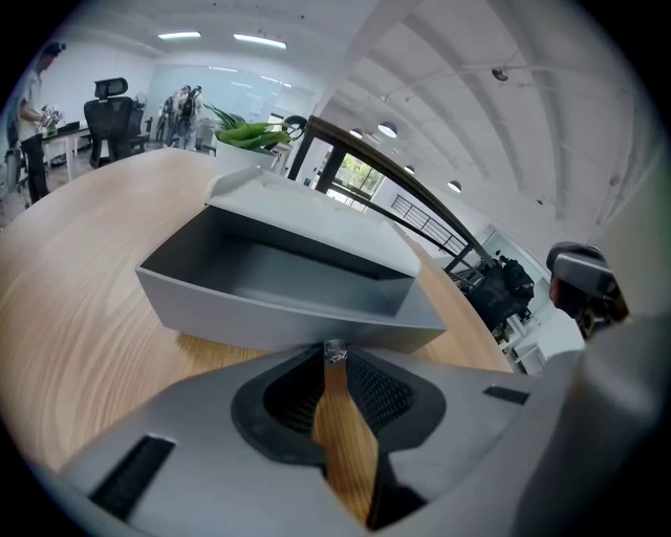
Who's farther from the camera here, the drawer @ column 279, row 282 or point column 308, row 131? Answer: Point column 308, row 131.
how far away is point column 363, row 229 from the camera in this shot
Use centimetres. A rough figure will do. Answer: It's about 21 centimetres away.
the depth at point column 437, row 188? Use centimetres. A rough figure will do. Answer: 537 centimetres from the camera.
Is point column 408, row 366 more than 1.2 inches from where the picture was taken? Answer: yes
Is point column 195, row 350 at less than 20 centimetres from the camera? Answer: yes
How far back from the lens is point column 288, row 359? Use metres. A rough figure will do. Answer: Maybe 0.08 metres.
